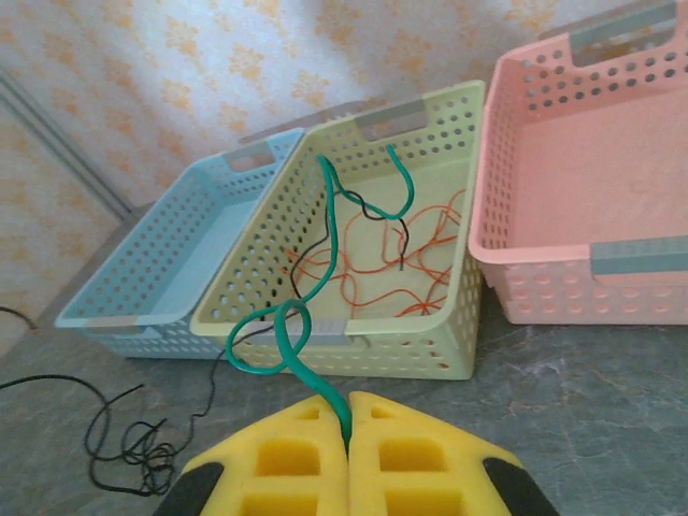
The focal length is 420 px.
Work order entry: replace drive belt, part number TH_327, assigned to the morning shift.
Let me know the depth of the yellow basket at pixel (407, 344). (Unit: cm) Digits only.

26

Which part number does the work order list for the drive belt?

The part number listed is TH_327.

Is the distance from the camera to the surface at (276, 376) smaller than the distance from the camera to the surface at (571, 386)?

no

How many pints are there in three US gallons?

There are 24 pints in three US gallons.

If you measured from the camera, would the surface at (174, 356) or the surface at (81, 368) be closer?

surface at (174, 356)

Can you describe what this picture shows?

A yellow gripper holds a green cord that trails into a pale green basket with orange cords inside, between a blue basket and a pink one, with a tangled black cord on the grey surface nearby.

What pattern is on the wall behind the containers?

The wall has a pattern of orange flowers on a pale background.

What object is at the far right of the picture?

It is a pink plastic basket with grey handles.

